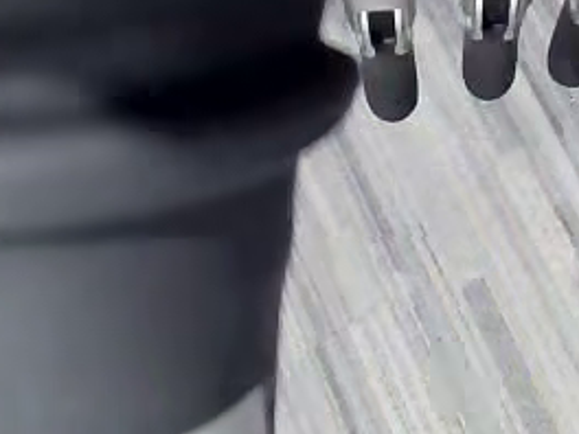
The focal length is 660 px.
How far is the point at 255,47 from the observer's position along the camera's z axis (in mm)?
54

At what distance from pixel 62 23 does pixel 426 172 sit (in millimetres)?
813

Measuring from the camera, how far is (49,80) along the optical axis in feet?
0.15

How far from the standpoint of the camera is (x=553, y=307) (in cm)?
72.1

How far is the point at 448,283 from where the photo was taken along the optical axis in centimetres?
81.0

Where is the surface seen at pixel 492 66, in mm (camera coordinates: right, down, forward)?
(55, -42, 177)

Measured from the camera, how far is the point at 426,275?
830mm

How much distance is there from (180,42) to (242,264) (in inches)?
0.79

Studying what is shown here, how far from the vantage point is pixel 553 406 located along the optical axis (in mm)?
715

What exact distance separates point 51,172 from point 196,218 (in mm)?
11

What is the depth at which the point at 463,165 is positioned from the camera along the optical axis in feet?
2.63

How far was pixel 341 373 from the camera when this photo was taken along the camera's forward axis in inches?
35.79

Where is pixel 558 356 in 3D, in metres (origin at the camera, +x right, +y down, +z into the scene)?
(0.303, 0.158, 0.715)

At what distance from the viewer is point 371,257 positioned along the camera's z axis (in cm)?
88.4

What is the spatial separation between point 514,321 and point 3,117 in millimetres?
770

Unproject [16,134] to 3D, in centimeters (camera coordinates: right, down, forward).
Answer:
(-1.7, -0.5, 4.6)
